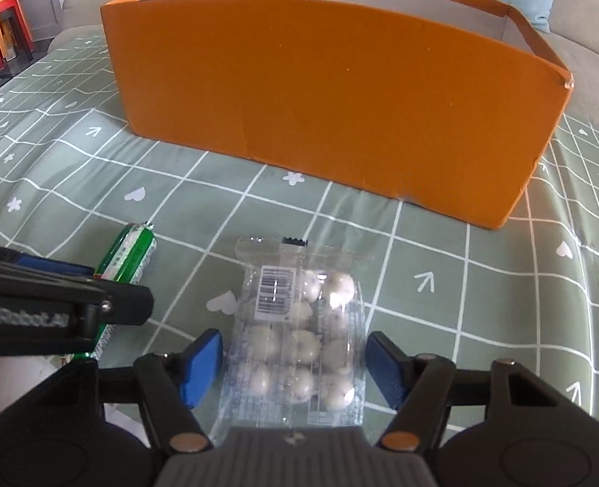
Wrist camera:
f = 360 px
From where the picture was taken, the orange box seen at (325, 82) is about 17.9 cm away.
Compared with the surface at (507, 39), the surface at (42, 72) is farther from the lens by 14.7 cm.
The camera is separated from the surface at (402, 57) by 15.3 cm.
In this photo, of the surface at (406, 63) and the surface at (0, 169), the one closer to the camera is the surface at (406, 63).
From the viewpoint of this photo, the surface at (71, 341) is 8.7 cm away.
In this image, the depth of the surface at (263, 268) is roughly 15.2 cm.
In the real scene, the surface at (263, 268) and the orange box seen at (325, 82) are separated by 10.5 cm, point to point.
